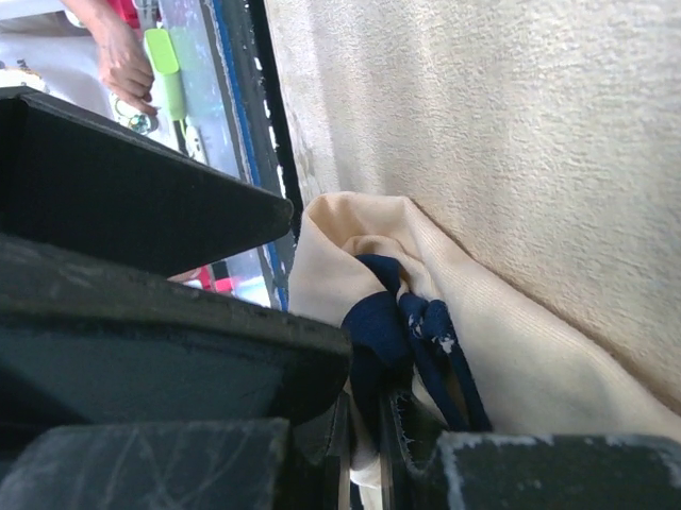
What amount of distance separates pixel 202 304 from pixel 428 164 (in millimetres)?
57

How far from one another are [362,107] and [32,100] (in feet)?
0.30

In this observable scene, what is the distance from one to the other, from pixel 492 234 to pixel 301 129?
121 mm

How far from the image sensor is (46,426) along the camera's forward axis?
0.07 m

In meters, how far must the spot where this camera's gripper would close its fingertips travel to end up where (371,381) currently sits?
0.04

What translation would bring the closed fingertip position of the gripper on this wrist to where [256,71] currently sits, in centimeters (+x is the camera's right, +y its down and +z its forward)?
(-4.8, -12.5, 7.7)

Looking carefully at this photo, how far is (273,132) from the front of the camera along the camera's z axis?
0.23 metres

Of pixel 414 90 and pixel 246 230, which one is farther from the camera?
pixel 246 230

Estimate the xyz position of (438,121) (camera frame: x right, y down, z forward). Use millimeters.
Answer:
(20, -27, 92)

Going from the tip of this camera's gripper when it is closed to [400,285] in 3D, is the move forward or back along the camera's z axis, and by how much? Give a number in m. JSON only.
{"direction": "back", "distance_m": 0.033}

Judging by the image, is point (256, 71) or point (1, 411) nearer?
point (1, 411)

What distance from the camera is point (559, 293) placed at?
0.07 metres

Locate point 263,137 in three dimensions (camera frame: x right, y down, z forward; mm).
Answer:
(-40, -62, 248)

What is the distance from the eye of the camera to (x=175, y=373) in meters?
0.07

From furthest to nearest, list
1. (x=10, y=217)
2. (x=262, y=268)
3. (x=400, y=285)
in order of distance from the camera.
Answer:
(x=262, y=268)
(x=10, y=217)
(x=400, y=285)

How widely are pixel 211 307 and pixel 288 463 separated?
0.03 metres

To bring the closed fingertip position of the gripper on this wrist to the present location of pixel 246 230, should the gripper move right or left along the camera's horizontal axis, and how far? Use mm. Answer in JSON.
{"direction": "left", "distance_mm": 39}

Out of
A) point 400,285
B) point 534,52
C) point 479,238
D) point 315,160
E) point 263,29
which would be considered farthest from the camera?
point 263,29

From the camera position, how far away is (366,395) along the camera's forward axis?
0.353 feet

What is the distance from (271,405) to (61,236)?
4.13 inches

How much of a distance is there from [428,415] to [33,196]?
0.13 meters

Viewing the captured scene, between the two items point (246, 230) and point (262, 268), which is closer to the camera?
point (246, 230)

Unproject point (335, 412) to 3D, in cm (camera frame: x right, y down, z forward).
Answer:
(-0.1, 3.3, 9.6)

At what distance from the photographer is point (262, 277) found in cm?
37.4

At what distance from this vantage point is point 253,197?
14.9 centimetres

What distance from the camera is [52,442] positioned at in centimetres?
3.4

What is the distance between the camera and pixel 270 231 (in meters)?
0.15
